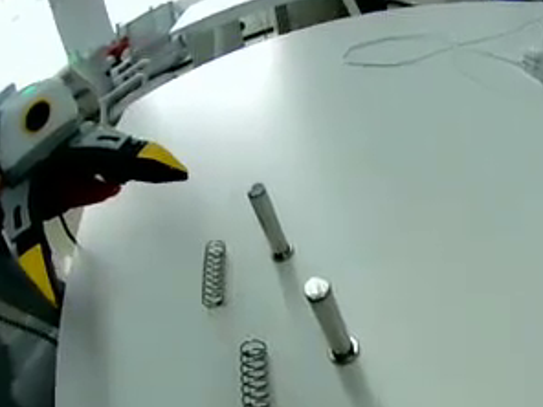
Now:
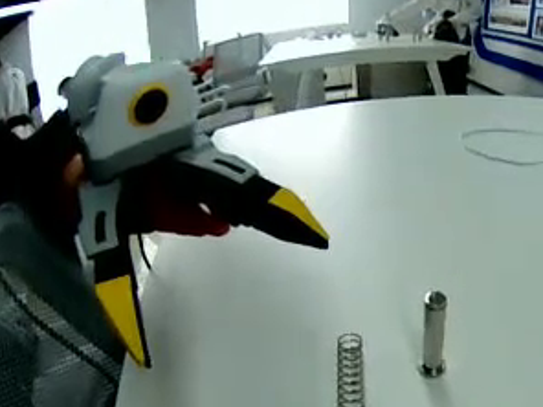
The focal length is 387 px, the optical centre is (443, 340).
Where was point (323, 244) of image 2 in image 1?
[184, 176]
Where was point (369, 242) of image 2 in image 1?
[243, 164]
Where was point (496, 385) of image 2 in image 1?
[337, 257]
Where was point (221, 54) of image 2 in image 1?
[134, 31]
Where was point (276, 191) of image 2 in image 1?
[143, 146]
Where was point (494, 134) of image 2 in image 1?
[379, 44]
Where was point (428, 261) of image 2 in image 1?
[291, 166]
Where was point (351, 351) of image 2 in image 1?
[217, 255]
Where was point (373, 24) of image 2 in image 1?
out of view
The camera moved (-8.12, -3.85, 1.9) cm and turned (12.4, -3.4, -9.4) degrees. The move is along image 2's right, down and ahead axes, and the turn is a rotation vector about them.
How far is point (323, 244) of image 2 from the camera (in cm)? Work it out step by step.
Match in image 1: (184, 176)
Lens distortion: too large to triangulate
Depth by eye ~ 22.6 cm
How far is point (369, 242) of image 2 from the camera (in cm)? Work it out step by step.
Match in image 1: (243, 164)
Lens distortion: too large to triangulate
Depth by eye ~ 32.6 cm
